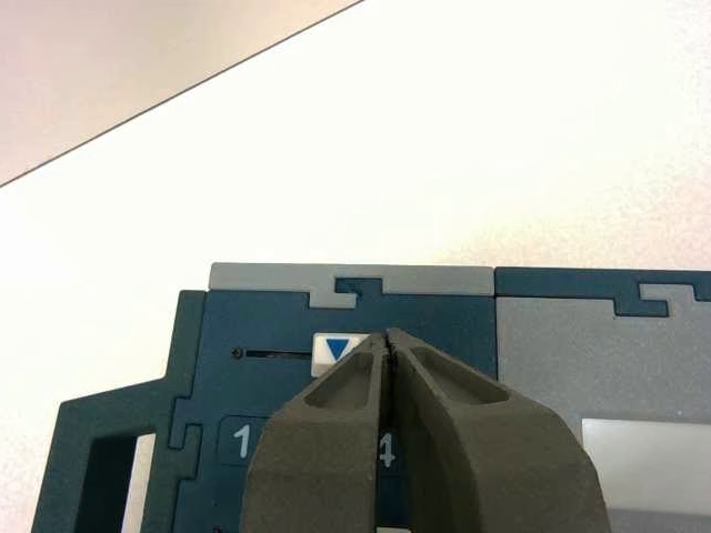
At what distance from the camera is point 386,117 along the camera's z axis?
0.284 metres

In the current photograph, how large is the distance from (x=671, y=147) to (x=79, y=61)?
325mm

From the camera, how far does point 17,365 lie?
26.1 cm

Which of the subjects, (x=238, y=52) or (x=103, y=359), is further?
(x=238, y=52)

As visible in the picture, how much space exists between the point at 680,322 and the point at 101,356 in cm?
26.3

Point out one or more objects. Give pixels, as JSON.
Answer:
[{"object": "pale window", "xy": [678, 468]}, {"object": "top slider", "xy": [333, 351]}]

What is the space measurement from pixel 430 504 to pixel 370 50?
0.896ft

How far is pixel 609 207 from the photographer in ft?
0.828

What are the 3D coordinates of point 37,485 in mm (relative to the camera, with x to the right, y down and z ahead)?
(-161, 111, 240)

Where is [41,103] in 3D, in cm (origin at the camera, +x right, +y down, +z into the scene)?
(-17.8, -9.2, 27.0)

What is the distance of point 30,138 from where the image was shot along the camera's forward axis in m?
0.284

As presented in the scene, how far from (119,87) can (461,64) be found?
8.05 inches

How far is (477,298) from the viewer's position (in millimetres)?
159

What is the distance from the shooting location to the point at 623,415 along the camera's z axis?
5.65 inches

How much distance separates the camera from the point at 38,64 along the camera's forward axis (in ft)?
0.828

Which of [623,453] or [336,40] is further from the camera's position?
[336,40]

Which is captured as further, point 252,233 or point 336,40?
point 336,40

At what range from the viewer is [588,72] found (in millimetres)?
279
